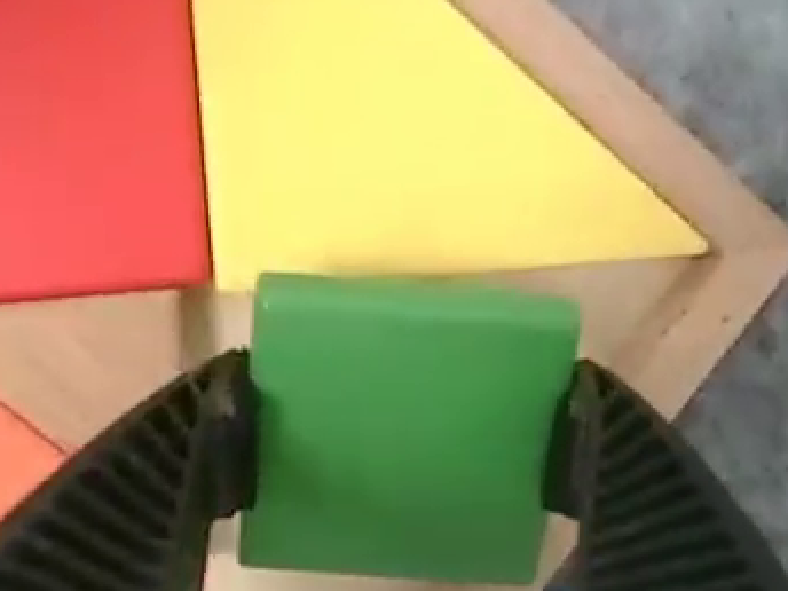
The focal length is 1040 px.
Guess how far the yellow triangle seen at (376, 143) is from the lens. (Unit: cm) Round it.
roughly 14 centimetres

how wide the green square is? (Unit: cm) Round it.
roughly 3 centimetres

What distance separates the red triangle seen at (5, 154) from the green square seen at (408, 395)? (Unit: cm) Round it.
roughly 6 centimetres

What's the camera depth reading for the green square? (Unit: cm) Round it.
roughly 12 centimetres

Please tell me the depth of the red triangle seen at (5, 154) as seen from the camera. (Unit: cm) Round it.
roughly 13 centimetres

